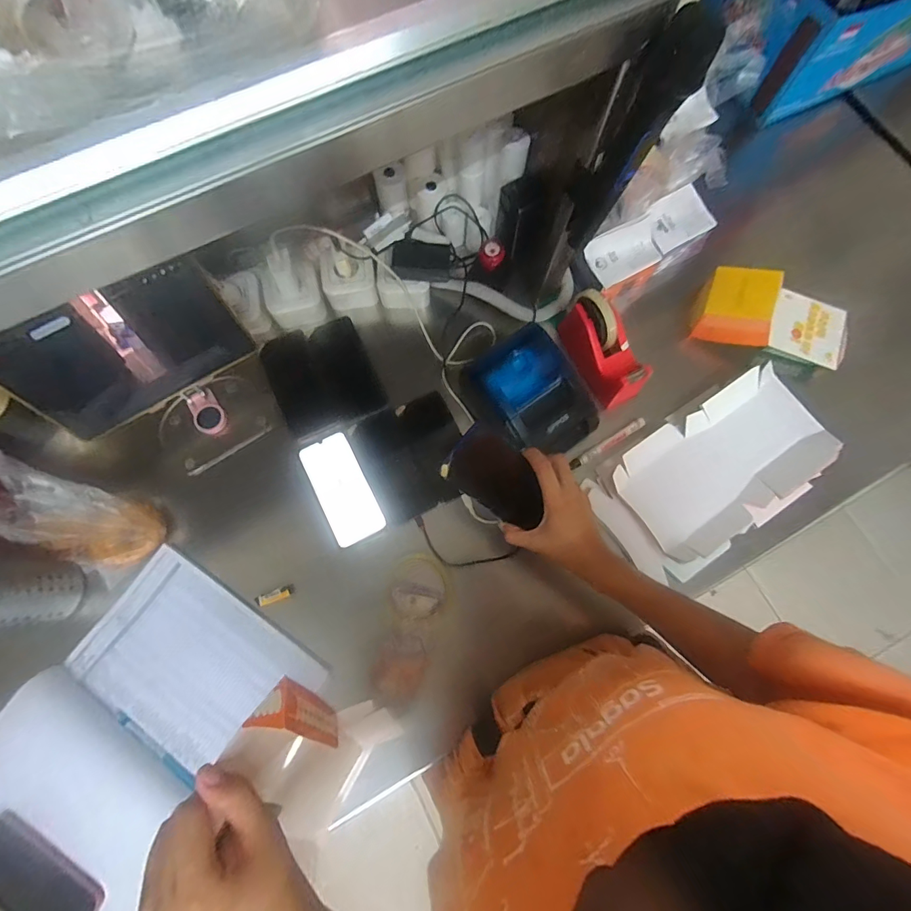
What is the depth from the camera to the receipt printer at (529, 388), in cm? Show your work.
Edges: (496, 344), (567, 451)
Physical size across the view ~ 18.2 cm
Apparent size = sqrt((567 - 496)**2 + (451 - 344)**2) = 128 px
Focal length ~ 430 px
Distance from the camera = focal length * physical size / apparent size = 430 * 18.2 / 128 = 61.1 cm
